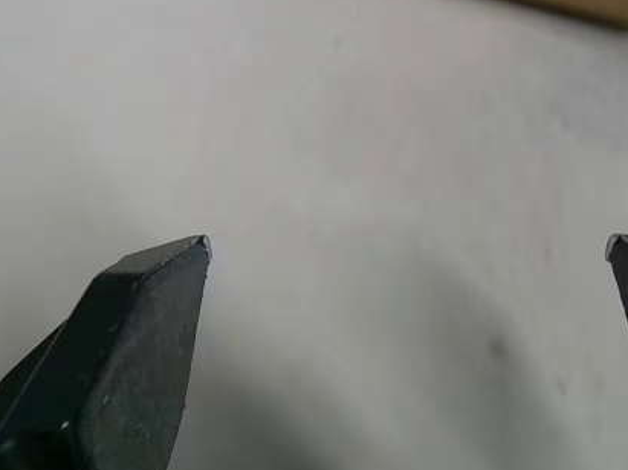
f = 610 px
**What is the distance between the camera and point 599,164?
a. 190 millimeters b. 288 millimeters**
a

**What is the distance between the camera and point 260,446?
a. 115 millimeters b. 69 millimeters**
a

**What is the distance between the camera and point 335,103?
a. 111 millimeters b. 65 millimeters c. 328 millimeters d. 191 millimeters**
d

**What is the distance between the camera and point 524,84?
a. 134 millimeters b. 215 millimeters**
b

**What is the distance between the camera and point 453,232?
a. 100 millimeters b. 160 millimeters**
b

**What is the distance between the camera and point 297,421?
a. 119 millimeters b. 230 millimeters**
a

